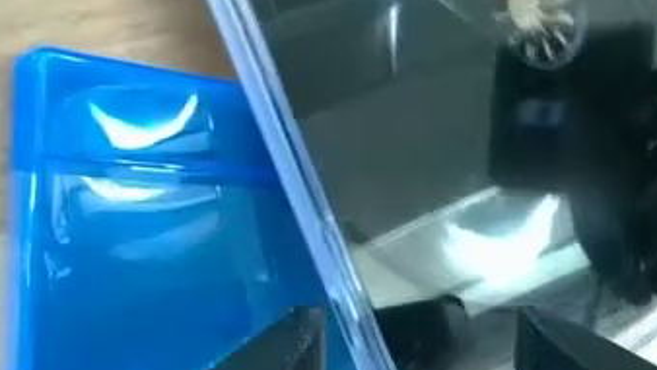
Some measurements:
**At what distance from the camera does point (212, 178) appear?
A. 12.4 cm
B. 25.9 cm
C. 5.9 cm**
A

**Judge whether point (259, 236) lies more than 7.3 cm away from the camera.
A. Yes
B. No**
A

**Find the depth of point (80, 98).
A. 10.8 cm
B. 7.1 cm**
A

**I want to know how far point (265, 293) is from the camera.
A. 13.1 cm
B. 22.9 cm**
A

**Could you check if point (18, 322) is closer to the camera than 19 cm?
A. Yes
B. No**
A

